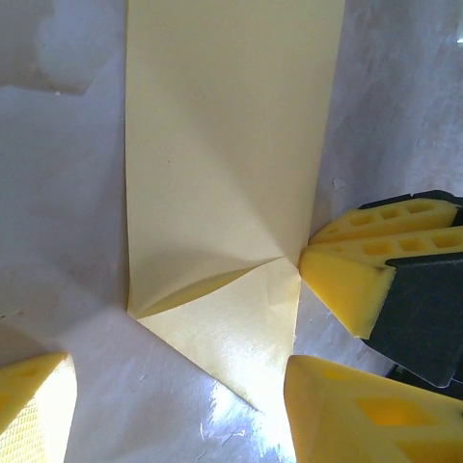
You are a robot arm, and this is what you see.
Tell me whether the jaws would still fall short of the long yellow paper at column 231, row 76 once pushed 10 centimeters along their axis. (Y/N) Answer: N
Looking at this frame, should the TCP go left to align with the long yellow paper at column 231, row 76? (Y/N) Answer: N
